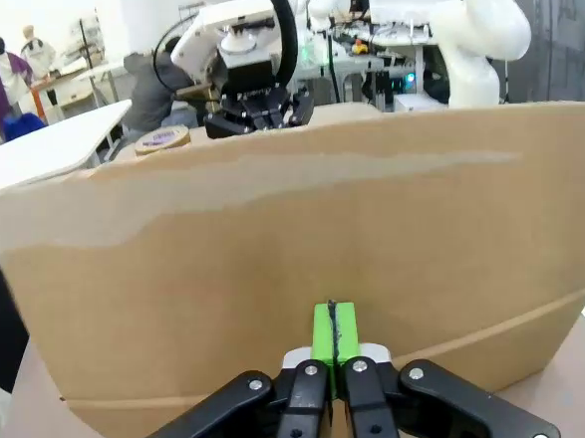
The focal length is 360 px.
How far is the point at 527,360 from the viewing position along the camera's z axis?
0.699 ft

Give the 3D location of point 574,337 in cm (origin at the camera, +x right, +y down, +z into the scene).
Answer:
(26.7, 11.3, 25.4)

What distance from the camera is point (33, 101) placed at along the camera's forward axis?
10.760ft

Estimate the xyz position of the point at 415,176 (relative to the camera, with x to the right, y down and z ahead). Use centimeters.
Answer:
(4.5, -1.6, 12.6)

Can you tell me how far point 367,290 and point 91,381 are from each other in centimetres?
13.7

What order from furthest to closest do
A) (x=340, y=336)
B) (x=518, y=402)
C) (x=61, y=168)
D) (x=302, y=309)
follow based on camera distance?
(x=61, y=168), (x=518, y=402), (x=302, y=309), (x=340, y=336)

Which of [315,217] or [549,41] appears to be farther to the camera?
[549,41]

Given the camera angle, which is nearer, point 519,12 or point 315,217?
point 315,217

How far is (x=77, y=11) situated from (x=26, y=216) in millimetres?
4751

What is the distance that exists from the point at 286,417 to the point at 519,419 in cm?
6.0

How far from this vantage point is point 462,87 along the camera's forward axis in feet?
2.099

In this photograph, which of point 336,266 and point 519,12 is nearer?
point 336,266

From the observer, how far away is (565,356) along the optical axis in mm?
241

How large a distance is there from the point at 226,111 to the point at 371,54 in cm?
202.0

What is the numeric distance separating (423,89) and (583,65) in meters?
1.640

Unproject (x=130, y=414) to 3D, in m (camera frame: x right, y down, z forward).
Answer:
(-0.084, 0.100, 0.154)

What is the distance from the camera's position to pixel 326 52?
2.069m

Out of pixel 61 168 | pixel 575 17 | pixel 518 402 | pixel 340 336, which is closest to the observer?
pixel 340 336

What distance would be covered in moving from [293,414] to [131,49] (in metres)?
4.087

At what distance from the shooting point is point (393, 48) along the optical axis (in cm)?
207.1

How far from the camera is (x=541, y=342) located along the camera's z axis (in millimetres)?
201

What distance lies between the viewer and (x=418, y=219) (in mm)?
132

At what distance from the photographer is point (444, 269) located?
0.467ft
